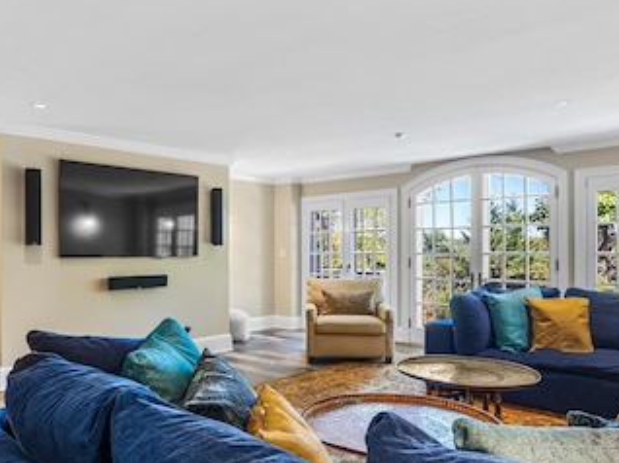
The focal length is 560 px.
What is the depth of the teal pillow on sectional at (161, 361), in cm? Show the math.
Endpoints: (183, 325), (146, 388)
Real span ≈ 24.2 cm
Span in the image = sqrt((183 - 146)^2 + (388 - 325)^2) = 73 px
Depth = focal length * real span / span in the image = 560 * 24.2 / 73 = 185.6 cm
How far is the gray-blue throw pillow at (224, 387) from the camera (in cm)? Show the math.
Endpoints: (191, 379), (256, 402)
Real span ≈ 19.6 cm
Span in the image = sqrt((256 - 191)^2 + (402 - 379)^2) = 69 px
Depth = focal length * real span / span in the image = 560 * 19.6 / 69 = 159.1 cm
